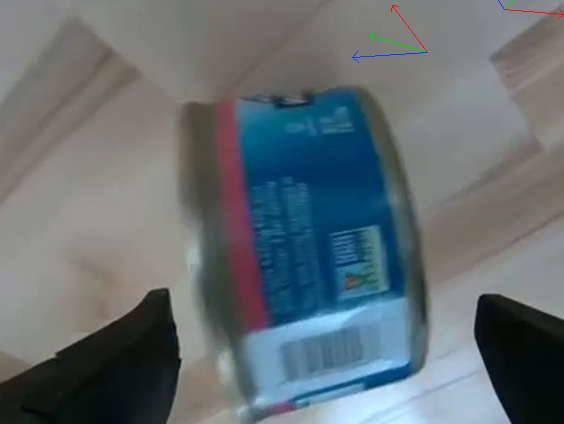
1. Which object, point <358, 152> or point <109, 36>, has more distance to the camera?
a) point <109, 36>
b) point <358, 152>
a) point <109, 36>
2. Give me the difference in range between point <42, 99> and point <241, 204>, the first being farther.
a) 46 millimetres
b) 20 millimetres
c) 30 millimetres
a) 46 millimetres
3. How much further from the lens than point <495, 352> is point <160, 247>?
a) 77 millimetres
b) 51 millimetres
a) 77 millimetres
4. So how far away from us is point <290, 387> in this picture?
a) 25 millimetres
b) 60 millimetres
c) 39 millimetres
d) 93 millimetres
d) 93 millimetres
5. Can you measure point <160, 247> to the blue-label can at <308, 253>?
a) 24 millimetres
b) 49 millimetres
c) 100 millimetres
c) 100 millimetres
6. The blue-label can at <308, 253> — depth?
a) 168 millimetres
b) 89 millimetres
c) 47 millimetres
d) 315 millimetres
b) 89 millimetres
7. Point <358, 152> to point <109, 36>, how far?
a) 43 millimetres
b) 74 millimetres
b) 74 millimetres
